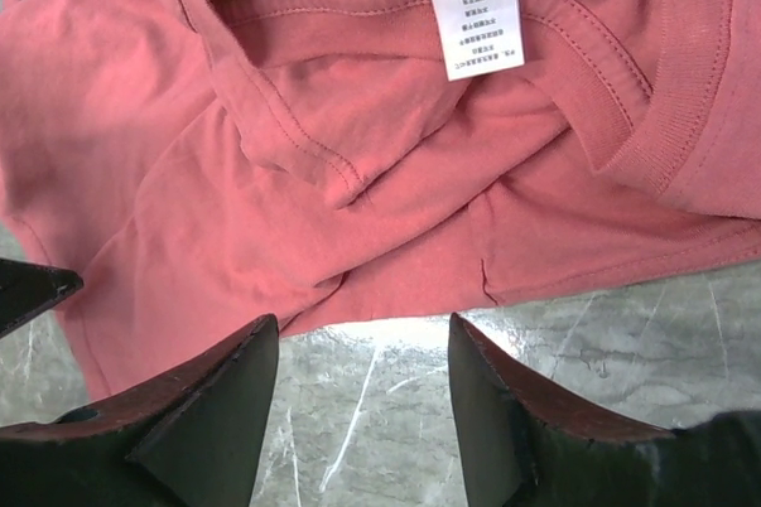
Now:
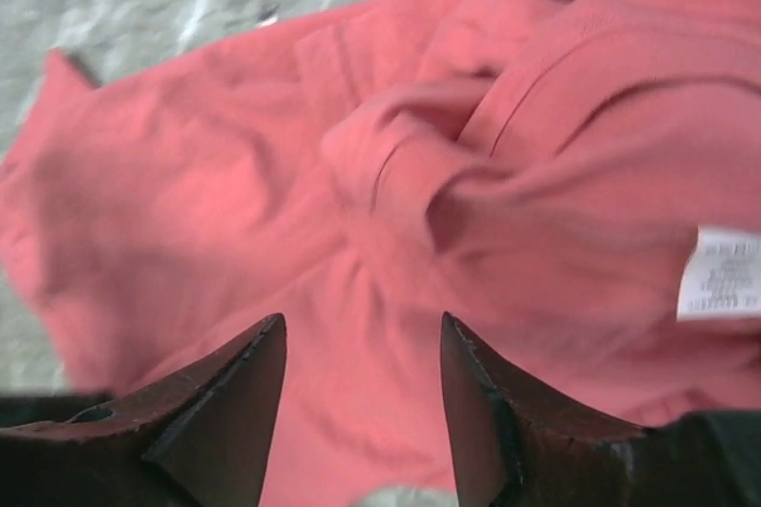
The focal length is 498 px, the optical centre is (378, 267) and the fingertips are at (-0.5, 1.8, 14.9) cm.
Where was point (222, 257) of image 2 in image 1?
[131, 133]
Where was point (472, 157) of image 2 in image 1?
out of view
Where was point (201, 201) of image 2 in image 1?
[115, 91]
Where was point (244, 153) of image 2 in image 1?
[139, 37]
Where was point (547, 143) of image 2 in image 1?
out of view
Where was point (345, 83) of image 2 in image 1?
out of view
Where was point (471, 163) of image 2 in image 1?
out of view
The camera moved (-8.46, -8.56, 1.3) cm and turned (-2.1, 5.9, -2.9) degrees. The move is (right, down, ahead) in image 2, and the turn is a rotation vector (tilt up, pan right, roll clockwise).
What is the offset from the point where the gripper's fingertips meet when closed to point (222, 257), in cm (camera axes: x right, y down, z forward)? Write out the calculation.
In image 1: (131, 133)
Lens distortion: small
Corrected for the turn = (131, 133) rotated by (2.1, -5.9, 2.9) degrees = (68, 90)
Parallax in y = 90 - 257 = -167 px
Pixels from centre = 90 - 267 = -177 px
Depth = (focal length * move down - pixels from centre * move ahead) / parallax = (498 * (-8.56) - (-177) * 1.3) / (-167) = (-4262.88 - (-230.1)) / (-167) = -4032.78 / (-167) = 24.1 cm
Right of the camera = (x - centre x) * depth / focal length = (222 - 378) * 24.1 / 498 = -7.5 cm
Down from the camera = (y - centre y) * depth / focal length = (257 - 267) * 24.1 / 498 = -0.5 cm
Offset = (right, down, depth) - fingertips = (-7.5, -0.5, 24.1) - (-0.5, 1.8, 14.9) = (-7.0, -2.3, 9.2) cm
Between the fingers? no
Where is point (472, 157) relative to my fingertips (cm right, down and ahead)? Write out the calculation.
In image 1: out of view, so can't triangulate
Estimated depth ≈ 13.9 cm
Right of the camera = (x - centre x) * depth / focal length = (472 - 378) * 13.9 / 498 = 2.6 cm
Down from the camera = (y - centre y) * depth / focal length = (157 - 267) * 13.9 / 498 = -3.1 cm
Offset = (right, down, depth) - fingertips = (2.6, -3.1, 13.9) - (-0.5, 1.8, 14.9) = (3.1, -4.9, -1.0) cm
Between the fingers? no
